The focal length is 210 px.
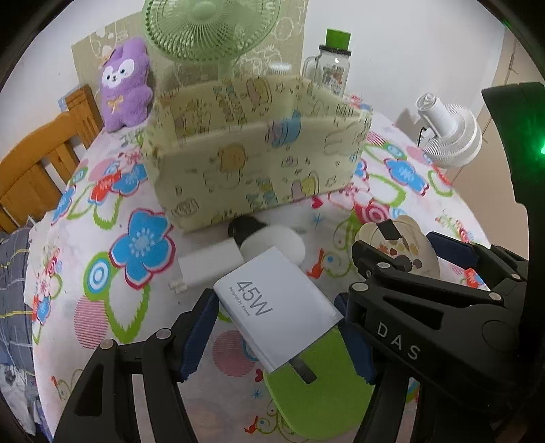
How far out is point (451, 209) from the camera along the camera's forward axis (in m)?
0.244

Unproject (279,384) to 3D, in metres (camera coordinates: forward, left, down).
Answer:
(0.125, -0.003, 0.106)

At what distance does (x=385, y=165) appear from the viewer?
0.911 feet

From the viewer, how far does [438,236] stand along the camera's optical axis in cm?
13.8

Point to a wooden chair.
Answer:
(37, 163)

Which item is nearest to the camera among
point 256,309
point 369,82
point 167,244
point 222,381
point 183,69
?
point 256,309

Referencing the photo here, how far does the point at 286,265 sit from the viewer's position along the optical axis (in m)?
0.111

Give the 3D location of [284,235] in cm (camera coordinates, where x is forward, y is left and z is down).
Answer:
(18.1, -0.8, -0.2)

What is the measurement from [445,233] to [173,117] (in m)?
0.389

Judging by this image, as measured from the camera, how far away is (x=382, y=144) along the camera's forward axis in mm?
313

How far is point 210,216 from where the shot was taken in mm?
184

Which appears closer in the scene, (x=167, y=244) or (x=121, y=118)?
(x=167, y=244)

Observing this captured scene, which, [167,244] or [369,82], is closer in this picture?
[167,244]

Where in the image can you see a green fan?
[207,30]

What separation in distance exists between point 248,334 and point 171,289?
10.7cm

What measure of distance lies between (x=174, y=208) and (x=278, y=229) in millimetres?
91

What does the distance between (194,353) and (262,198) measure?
0.487 ft

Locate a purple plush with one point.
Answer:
(124, 85)

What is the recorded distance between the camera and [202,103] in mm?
211

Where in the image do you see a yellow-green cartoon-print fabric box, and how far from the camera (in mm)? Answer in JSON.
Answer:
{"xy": [252, 163], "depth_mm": 150}

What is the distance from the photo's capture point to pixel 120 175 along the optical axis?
24.2 cm
